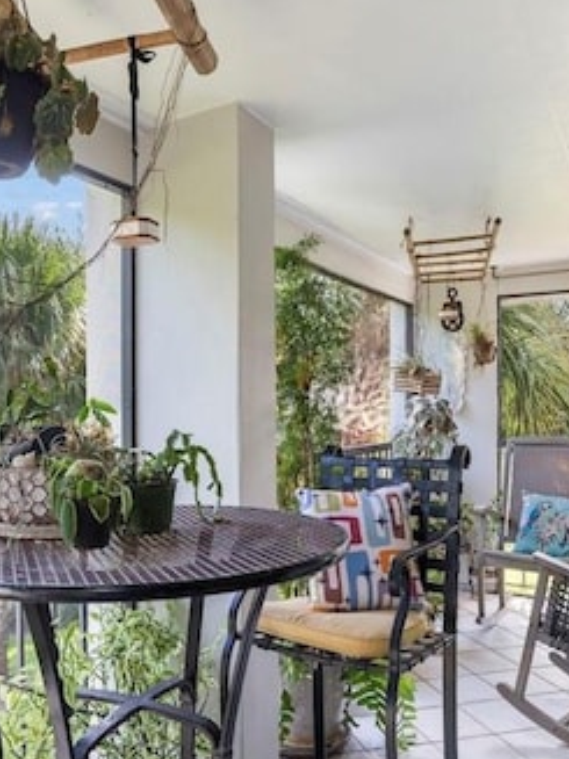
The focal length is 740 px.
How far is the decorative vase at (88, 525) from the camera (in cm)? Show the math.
Endpoints: (64, 518), (120, 518)
Actual span ≈ 10.7 cm
Span in pixels = 120 - 64 = 56 px
Distance = focal length * actual span / span in pixels = 740 * 10.7 / 56 = 141.4 cm
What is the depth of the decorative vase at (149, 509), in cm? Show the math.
Endpoints: (152, 477), (152, 535)
Actual span ≈ 12.2 cm
Span in pixels = 535 - 477 = 58 px
Distance = focal length * actual span / span in pixels = 740 * 12.2 / 58 = 155.7 cm
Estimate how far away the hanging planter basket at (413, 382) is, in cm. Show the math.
Endpoints: (392, 381), (441, 381)
Actual span ≈ 33.7 cm
Span in pixels = 441 - 392 = 49 px
Distance = focal length * actual span / span in pixels = 740 * 33.7 / 49 = 508.9 cm
